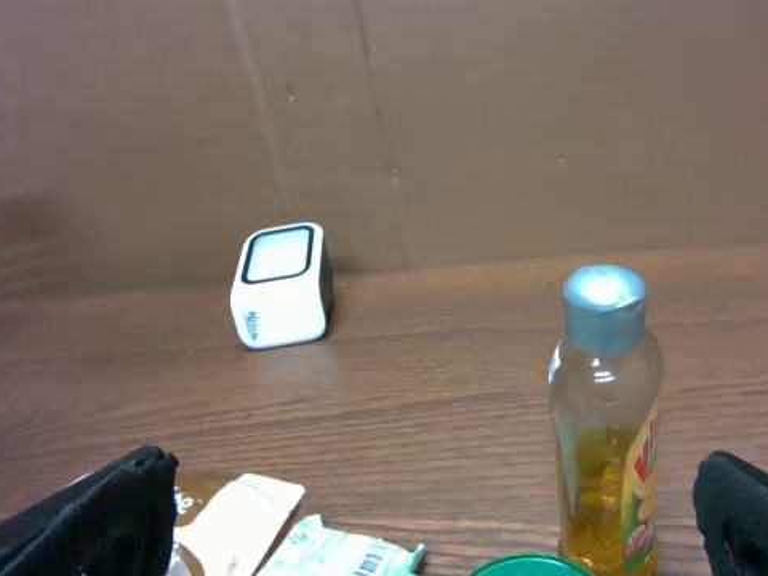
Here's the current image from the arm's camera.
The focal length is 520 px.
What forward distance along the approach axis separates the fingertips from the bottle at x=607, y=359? Close to 9.6 cm.
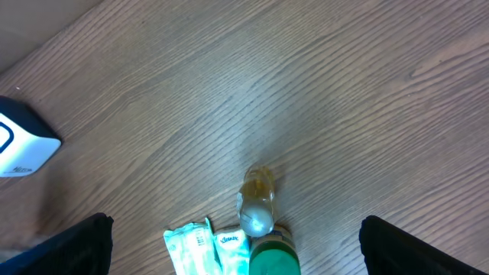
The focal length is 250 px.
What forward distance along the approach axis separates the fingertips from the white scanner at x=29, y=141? Close to 25.8 cm.
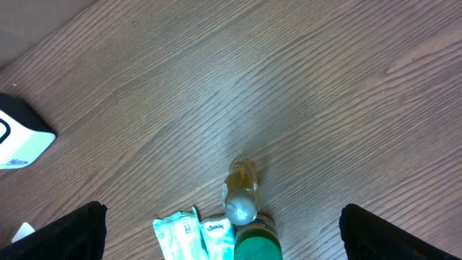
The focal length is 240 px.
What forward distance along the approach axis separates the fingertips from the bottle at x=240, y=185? Close to 12.9 cm.
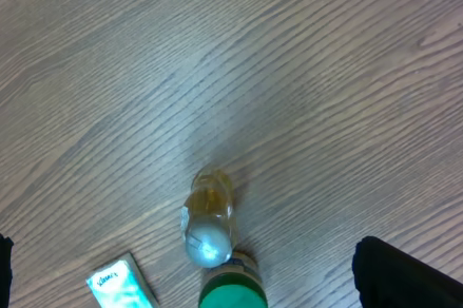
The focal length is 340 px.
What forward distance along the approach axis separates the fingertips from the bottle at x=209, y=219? Close to 11.4 cm.
